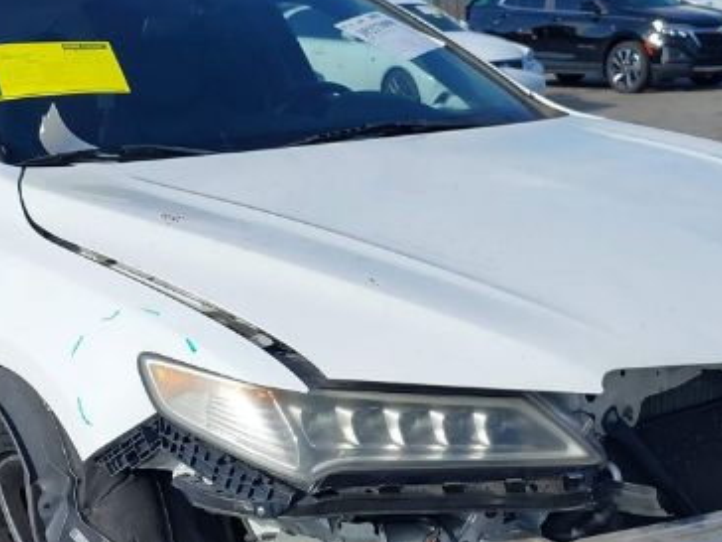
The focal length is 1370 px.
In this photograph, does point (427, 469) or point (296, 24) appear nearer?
point (427, 469)

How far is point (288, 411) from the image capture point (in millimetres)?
2162

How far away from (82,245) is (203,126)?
761 millimetres

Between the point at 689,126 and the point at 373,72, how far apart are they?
11.0 meters

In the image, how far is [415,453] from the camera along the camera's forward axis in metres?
2.15

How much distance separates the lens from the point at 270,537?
7.30 feet

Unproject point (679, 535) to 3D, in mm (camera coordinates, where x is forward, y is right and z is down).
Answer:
(2184, 509, 421)

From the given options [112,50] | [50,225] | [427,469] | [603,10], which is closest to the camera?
[427,469]

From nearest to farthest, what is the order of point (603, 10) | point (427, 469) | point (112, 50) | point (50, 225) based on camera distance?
point (427, 469) < point (50, 225) < point (112, 50) < point (603, 10)

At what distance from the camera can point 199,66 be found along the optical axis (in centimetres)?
355

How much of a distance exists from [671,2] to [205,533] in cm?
1724

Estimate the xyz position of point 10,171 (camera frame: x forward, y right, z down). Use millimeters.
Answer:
(2966, -759, -215)

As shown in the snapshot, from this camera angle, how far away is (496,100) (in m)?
4.02

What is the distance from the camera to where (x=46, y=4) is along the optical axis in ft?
11.7

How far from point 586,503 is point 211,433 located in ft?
1.98

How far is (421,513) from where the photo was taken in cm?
211

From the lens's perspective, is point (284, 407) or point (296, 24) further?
point (296, 24)

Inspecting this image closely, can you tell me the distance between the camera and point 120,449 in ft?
7.54

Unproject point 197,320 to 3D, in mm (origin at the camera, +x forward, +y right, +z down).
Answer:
(2317, -277, 84)

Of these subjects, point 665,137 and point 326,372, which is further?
point 665,137

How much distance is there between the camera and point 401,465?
2126mm

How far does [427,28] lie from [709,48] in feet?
45.6

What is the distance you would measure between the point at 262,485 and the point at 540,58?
56.4 ft
